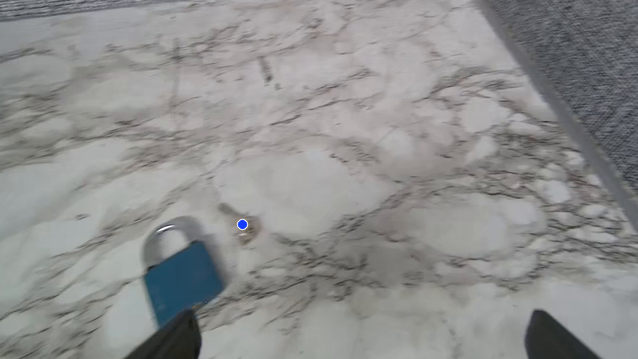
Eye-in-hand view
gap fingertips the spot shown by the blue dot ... 20.4 cm
